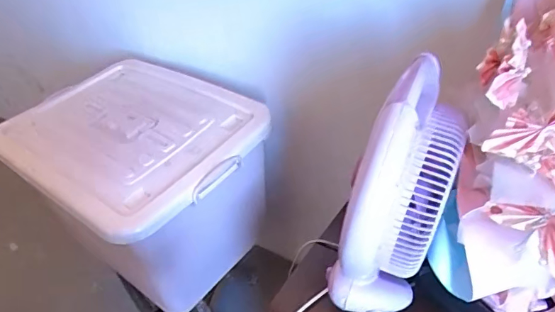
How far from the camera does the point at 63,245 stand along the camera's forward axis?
6.090ft

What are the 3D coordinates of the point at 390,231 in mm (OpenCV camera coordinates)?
(148, 99, 566)

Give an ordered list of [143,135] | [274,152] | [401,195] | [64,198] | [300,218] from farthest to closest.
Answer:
1. [300,218]
2. [274,152]
3. [143,135]
4. [64,198]
5. [401,195]

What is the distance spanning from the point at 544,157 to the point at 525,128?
37 mm

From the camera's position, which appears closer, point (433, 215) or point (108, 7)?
point (433, 215)

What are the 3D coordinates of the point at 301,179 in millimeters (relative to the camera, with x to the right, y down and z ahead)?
(65, 63, 1170)

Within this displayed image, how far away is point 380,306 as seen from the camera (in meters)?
0.66

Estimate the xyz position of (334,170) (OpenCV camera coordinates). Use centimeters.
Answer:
(15.2, 3.9, 115.0)

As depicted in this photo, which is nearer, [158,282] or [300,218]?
[158,282]

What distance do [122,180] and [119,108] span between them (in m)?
0.23

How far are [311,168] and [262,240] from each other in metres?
0.33

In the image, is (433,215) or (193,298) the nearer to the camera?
(433,215)

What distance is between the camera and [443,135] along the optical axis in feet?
1.94

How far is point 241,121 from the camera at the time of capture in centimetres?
99.7

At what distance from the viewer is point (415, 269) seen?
0.60 meters

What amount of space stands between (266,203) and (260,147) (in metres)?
0.24

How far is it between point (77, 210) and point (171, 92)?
0.37m

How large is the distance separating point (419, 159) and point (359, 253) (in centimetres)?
15.0

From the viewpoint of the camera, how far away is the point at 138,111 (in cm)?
101.6

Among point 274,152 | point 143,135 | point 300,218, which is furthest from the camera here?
point 300,218

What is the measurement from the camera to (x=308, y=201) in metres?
1.24

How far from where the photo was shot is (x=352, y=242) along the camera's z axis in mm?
578

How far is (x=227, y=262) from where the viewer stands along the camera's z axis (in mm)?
1141
